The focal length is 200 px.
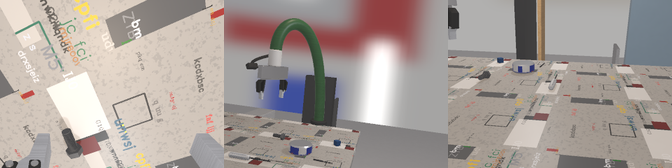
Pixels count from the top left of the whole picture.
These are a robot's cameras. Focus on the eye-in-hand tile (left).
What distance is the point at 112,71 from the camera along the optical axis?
0.29 metres

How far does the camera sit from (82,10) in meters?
0.26

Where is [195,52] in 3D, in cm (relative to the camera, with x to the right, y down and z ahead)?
(10.6, -3.9, 30.2)

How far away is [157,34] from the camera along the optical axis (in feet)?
0.93

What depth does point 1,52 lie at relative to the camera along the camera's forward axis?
0.26 m

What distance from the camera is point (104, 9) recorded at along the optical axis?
10.25 inches

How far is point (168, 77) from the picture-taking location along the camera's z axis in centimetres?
31.0

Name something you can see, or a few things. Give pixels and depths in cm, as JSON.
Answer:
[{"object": "bolt", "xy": [71, 144], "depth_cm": 30.6}]

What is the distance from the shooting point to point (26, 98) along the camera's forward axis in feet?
0.93

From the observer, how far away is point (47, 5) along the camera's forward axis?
24.6 centimetres

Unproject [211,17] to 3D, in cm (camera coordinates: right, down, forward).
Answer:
(11.7, -7.9, 28.7)
